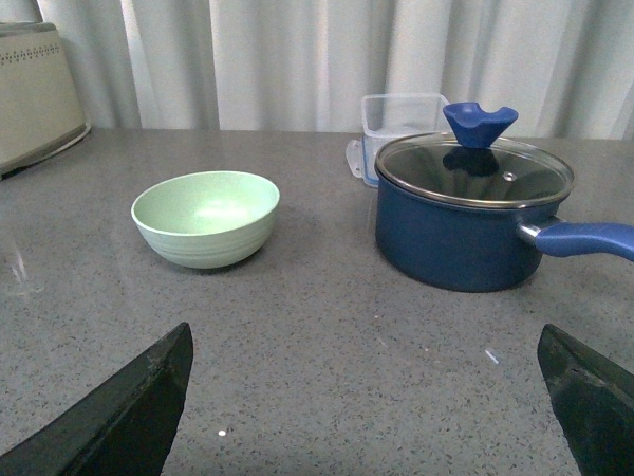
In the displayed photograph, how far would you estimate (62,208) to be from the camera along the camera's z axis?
51.2 cm

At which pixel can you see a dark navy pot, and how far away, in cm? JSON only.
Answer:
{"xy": [472, 215], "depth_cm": 31.8}

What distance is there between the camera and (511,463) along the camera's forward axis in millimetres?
228

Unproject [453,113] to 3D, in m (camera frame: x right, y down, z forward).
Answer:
(0.119, -0.108, 0.362)

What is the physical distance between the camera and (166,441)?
3.41 inches

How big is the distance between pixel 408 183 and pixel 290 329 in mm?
149

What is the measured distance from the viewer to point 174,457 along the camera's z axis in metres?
0.24

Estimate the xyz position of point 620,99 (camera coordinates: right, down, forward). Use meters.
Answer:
(0.518, -0.235, 0.705)

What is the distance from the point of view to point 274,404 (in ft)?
0.87

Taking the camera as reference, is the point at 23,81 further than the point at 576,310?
Yes

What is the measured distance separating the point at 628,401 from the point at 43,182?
2.228ft

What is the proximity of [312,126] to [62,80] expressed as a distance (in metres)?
0.42

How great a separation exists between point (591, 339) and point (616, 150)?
1.702 feet

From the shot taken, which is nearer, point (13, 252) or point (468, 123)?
point (468, 123)

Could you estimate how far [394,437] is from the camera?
24.4 cm

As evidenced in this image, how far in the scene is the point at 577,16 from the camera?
0.66 meters

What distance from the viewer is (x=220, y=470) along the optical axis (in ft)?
0.75
